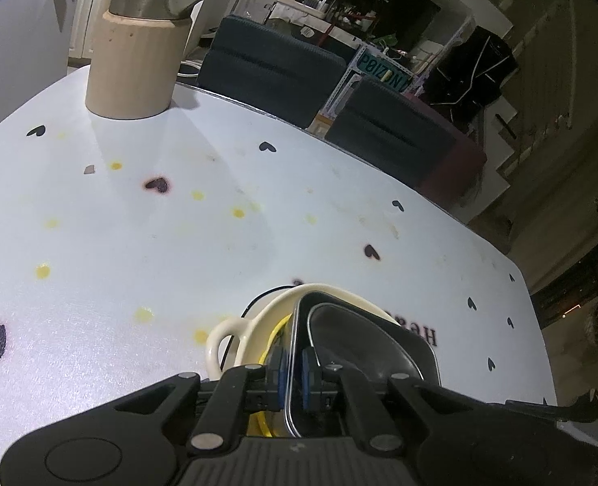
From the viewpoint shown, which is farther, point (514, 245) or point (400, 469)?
point (514, 245)

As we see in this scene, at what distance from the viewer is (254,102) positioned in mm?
836

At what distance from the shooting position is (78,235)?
234 millimetres

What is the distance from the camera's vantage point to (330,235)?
1.282 ft

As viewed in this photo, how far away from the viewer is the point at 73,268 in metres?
0.214

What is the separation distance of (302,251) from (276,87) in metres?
0.648

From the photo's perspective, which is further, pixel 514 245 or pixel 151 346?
pixel 514 245

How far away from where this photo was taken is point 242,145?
1.411ft

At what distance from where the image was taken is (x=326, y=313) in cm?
19.0

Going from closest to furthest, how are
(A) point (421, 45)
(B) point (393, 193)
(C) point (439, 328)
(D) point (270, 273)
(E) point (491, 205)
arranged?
(D) point (270, 273) < (C) point (439, 328) < (B) point (393, 193) < (A) point (421, 45) < (E) point (491, 205)

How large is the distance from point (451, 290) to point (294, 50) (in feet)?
2.332

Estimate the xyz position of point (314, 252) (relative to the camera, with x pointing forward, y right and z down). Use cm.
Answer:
(35.8, 1.8, 1.1)

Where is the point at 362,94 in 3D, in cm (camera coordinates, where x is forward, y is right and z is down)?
(78.2, 17.8, -43.0)

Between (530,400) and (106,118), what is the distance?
875 mm

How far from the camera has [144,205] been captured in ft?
0.951

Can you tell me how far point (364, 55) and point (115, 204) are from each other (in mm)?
1834

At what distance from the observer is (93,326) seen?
19.6 centimetres

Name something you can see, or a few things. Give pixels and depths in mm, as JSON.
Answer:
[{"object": "ribbed matt beige container", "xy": [135, 72], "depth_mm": 312}, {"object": "matt white stained tablecloth", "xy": [176, 250], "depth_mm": 275}]
